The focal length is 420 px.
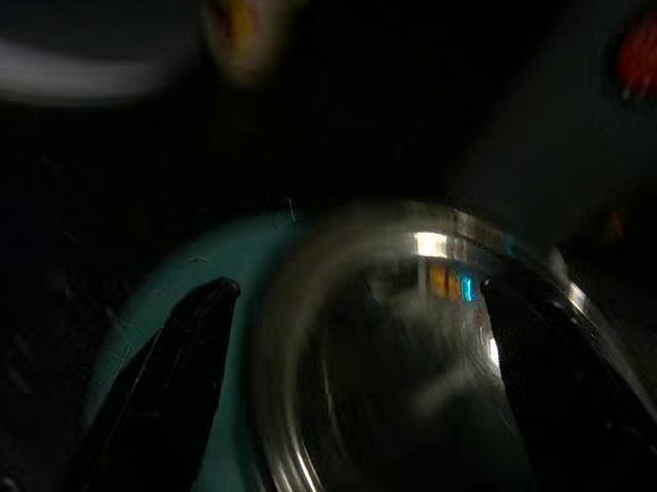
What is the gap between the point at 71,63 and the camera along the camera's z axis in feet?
0.94

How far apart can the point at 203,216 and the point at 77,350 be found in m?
0.10

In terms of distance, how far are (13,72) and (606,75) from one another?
1.196 feet

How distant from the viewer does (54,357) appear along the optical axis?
18.4 cm

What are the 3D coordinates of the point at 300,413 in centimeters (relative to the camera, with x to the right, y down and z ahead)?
(-1.3, 6.5, 15.8)

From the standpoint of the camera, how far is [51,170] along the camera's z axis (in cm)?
24.5

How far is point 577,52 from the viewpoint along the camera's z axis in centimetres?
24.6

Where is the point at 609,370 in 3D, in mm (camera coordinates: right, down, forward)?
(48, 22, 72)

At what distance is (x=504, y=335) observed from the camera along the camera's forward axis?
0.320 ft

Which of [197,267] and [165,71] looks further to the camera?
[165,71]

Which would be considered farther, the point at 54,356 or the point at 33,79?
the point at 33,79

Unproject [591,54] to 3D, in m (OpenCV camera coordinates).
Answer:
(0.149, -0.109, 0.238)

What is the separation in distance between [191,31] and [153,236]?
0.19 m

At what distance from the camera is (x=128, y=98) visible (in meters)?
0.30

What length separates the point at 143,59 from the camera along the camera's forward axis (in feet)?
1.02

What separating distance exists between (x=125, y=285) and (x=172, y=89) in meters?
0.18

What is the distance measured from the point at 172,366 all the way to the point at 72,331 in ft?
0.50

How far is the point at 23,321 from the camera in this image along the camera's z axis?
0.19 meters

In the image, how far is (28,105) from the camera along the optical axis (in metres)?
0.27

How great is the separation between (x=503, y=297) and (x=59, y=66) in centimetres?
32.2
